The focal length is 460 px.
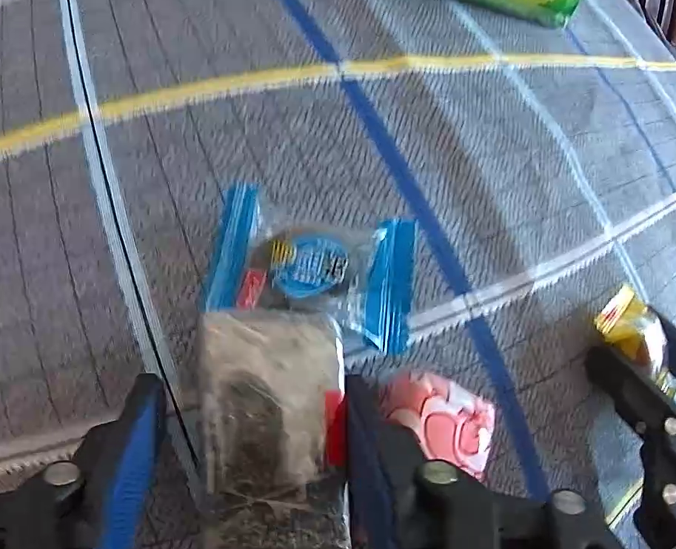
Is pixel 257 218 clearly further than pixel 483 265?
No

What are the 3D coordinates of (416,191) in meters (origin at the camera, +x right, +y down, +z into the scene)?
(0.031, -0.031, 0.172)

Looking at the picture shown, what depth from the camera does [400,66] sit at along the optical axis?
0.642 feet

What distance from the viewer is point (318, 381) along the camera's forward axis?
0.110m

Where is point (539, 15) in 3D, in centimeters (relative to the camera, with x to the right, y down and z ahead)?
(14.1, -16.6, 24.5)

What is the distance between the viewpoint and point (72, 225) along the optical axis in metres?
0.130

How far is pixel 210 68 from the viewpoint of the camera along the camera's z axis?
16.7 centimetres

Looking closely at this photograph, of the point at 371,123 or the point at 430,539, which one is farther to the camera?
the point at 371,123

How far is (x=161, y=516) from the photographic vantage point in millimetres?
110

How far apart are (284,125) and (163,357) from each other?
0.096m

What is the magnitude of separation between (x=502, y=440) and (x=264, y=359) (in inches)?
3.72

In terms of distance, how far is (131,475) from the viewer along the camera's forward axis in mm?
79

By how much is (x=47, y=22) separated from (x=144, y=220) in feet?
0.403

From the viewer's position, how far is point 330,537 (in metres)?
0.098

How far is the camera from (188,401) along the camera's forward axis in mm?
124

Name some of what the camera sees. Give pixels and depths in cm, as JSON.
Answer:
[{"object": "grey packet", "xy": [270, 434], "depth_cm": 10.3}]

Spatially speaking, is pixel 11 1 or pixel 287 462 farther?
pixel 11 1

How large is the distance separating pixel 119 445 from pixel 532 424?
139 millimetres
